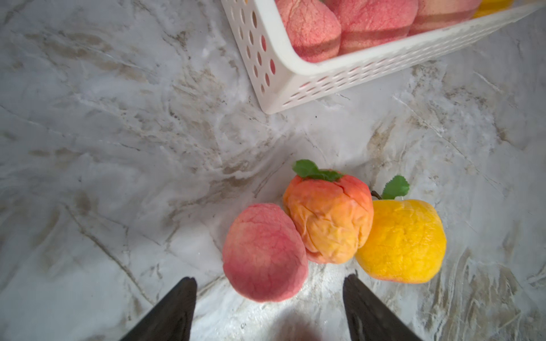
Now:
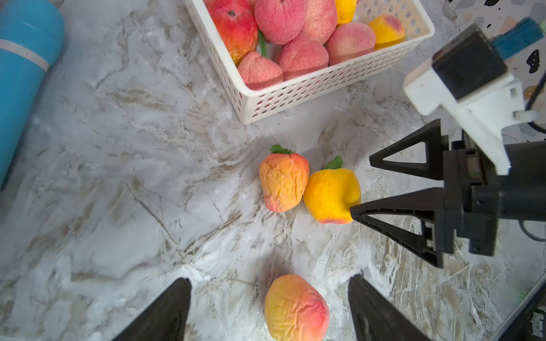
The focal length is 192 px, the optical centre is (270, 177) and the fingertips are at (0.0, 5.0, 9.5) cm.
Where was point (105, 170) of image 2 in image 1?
[25, 181]
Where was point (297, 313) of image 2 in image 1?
out of view
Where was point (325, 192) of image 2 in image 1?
[397, 242]
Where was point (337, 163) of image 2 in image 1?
[401, 187]
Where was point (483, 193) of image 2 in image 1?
out of view
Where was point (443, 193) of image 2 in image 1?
out of view
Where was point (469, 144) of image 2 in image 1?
out of view
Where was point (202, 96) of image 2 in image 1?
[201, 59]
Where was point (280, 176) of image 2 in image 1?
[334, 230]
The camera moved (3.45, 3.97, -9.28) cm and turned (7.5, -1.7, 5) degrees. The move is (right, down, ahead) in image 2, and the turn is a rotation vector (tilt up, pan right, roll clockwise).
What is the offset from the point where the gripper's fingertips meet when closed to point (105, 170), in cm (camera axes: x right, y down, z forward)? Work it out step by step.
Same point in image 1: (25, 181)
Lens distortion: small
Without the rotation = (25, 181) rotated by (-7.5, 1.7, -5) degrees = (37, 227)
Parallax in x = 37 - 105 = -68 px
Pixels from centre = 37 - 270 = -233 px
Depth = (focal length * move right - pixels from centre * move ahead) / parallax = (192 * 3.45 - (-233) * (-9.28)) / (-68) = (662.4 - 2162.24) / (-68) = -1499.84 / (-68) = 22.1 cm
Right of the camera = (x - centre x) * depth / focal length = (105 - 270) * 22.1 / 192 = -19.0 cm
Down from the camera = (y - centre y) * depth / focal length = (170 - 177) * 22.1 / 192 = -0.8 cm
Offset = (right, down, depth) - fingertips = (-19.0, -0.8, 22.1) - (0.0, 5.0, 9.5) = (-19.0, -5.8, 12.6) cm
Would the fingertips close on that exact spot? no
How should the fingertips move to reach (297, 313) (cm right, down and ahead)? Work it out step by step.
Same point in image 1: out of view, so can't triangulate
Depth by eye: about 18.3 cm
Right of the camera: about 2.6 cm
Down from the camera: about 12.1 cm
Offset = (right, down, depth) - fingertips = (2.6, 12.1, 18.3) - (0.0, 5.0, 9.5) = (2.6, 7.1, 8.8) cm
Would the fingertips close on that exact spot? no
